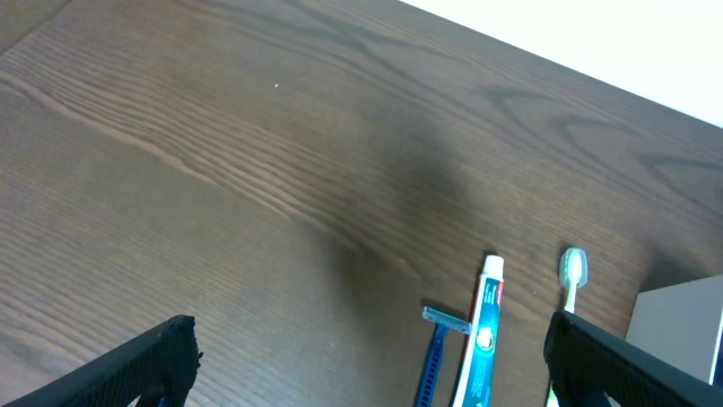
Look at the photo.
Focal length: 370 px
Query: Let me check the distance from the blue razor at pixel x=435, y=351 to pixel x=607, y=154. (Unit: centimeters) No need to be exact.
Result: 31
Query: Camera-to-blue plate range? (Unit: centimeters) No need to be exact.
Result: can't see any blue plate
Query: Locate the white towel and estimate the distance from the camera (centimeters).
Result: white towel not visible
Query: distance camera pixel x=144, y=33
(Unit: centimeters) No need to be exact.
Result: 43
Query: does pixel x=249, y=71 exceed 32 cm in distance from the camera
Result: yes
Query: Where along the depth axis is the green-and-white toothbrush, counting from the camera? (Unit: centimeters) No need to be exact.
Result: 34
